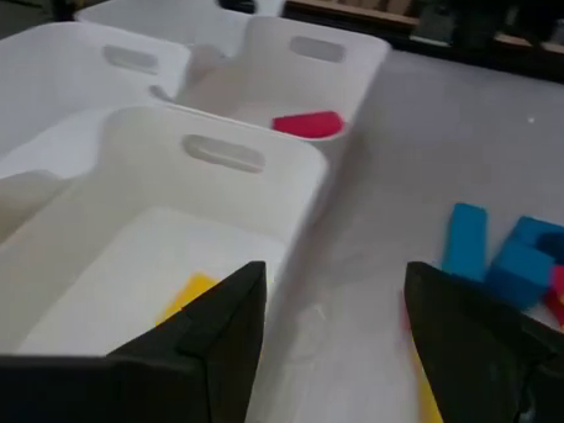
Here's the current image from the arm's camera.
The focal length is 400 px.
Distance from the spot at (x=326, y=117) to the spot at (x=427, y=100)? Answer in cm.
18.2 cm
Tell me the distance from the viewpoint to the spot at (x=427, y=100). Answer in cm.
46.2 cm
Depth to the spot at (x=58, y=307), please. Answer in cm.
23.1 cm
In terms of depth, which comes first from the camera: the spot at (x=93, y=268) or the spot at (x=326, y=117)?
the spot at (x=93, y=268)
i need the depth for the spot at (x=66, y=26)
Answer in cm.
34.2 cm
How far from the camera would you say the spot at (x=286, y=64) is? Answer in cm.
40.9 cm
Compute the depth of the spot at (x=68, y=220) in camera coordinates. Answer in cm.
22.8 cm
